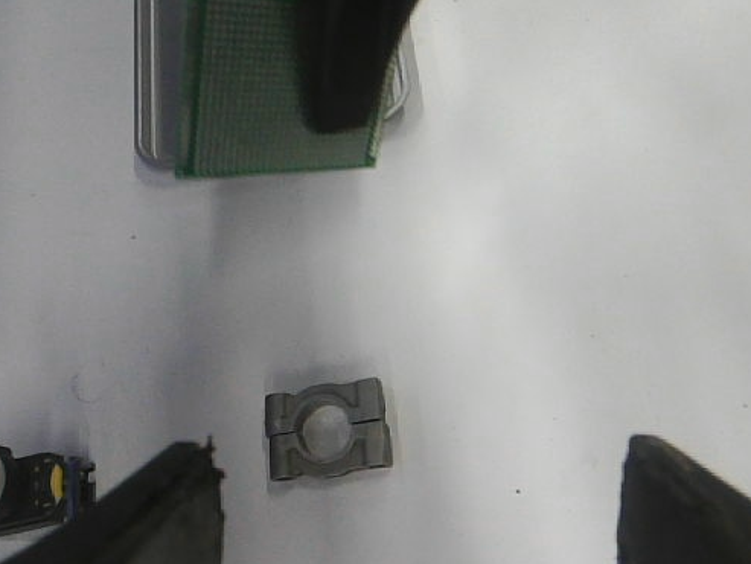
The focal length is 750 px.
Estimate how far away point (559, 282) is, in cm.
33.6
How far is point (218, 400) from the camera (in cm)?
34.6
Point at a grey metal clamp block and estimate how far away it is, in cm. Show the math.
Location: (326, 430)
Endpoints: (268, 438), (386, 423)
Span in pixels = √((386 − 268)² + (438 − 423)²) = 119 px
Real span ≈ 5.2 cm
Depth = focal length × real span / span in pixels = 750 × 5.2 / 119 = 32.8 cm
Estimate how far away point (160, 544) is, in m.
0.091
